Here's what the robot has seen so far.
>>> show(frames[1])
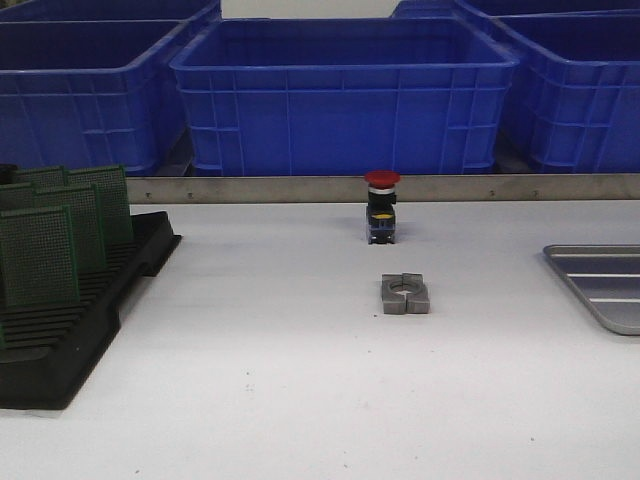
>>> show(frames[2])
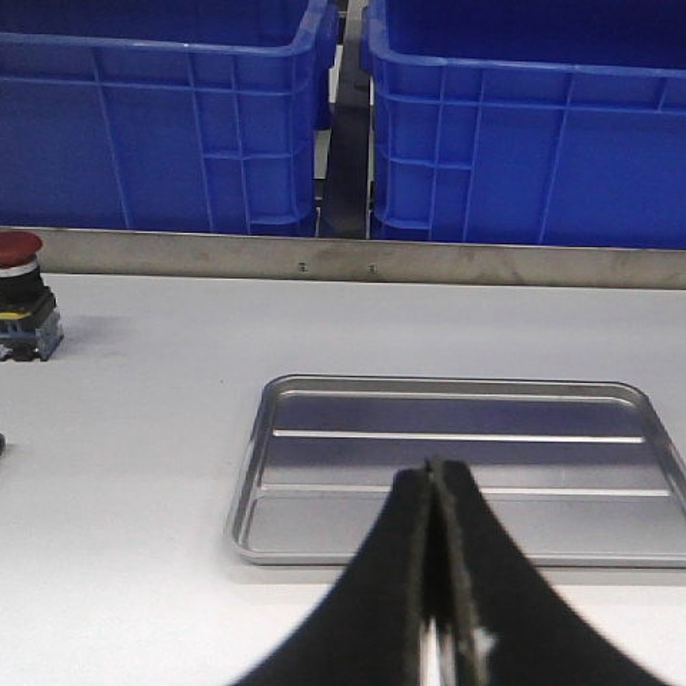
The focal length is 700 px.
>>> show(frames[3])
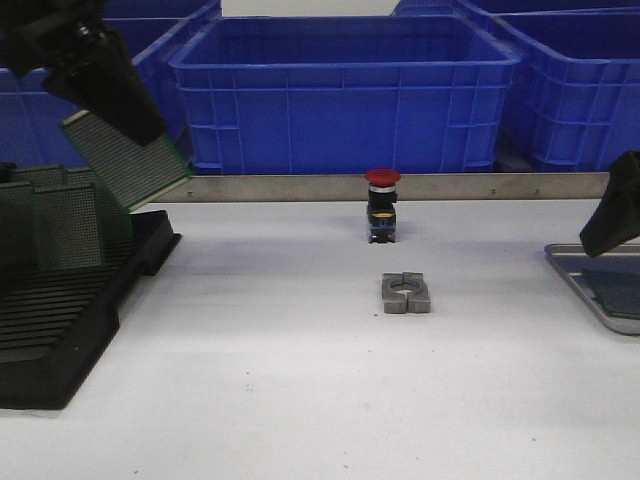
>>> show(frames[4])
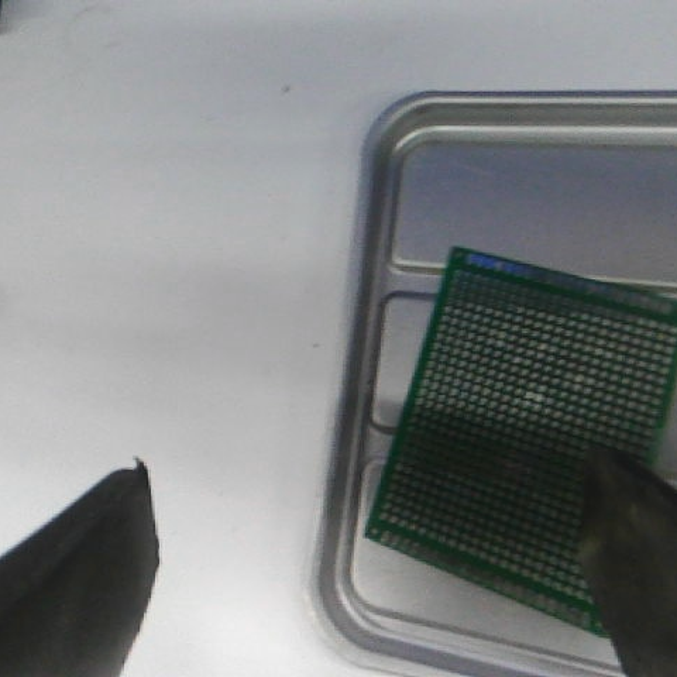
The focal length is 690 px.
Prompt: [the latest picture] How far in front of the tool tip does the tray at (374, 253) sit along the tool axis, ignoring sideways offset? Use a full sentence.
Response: Along where the gripper points, the separation between its tips and the tray at (374, 253) is 90 mm.

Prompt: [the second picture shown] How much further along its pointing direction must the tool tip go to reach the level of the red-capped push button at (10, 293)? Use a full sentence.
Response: Along where the gripper points, the separation between its tips and the red-capped push button at (10, 293) is 315 mm.

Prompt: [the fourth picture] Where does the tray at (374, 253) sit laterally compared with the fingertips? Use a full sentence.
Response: The off-center distance of the tray at (374, 253) from the gripper centerline is 2 mm right.

